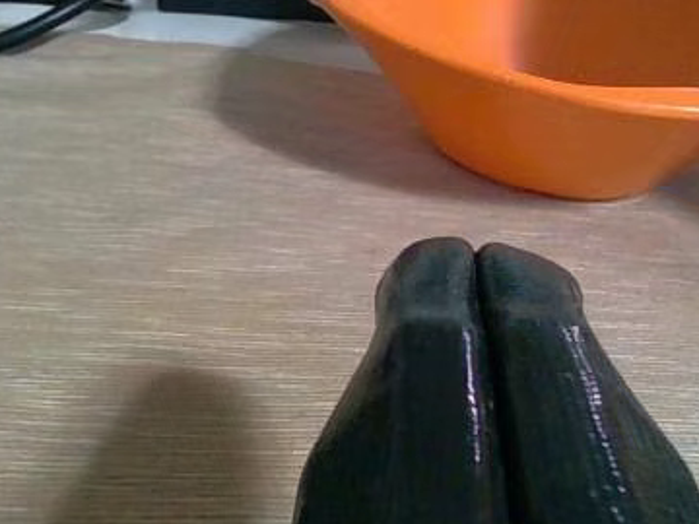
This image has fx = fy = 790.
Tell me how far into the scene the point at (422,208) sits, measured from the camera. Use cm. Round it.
25 cm
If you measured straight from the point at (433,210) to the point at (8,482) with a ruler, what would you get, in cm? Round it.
14 cm
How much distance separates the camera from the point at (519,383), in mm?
68 mm
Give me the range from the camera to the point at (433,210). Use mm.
249 mm
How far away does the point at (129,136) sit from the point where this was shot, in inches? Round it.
11 in
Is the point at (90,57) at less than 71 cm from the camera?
yes
